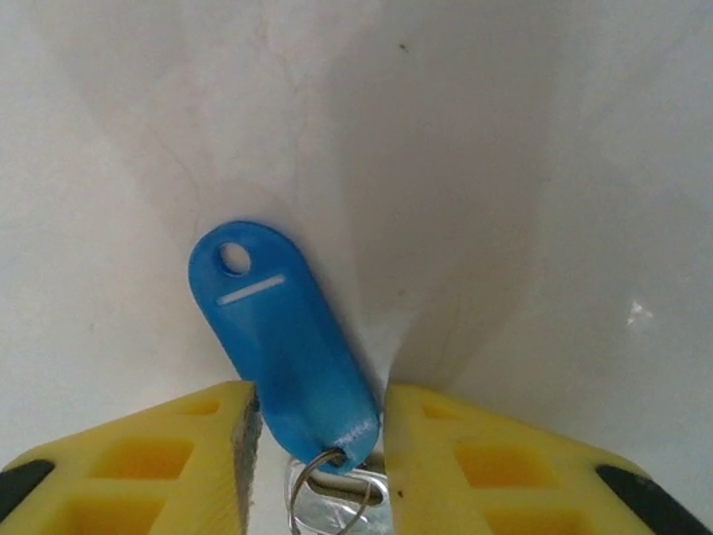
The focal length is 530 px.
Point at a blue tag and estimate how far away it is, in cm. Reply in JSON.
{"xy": [266, 307], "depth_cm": 8.8}
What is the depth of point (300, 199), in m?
0.08
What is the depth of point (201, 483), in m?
0.06
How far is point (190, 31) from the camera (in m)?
0.08
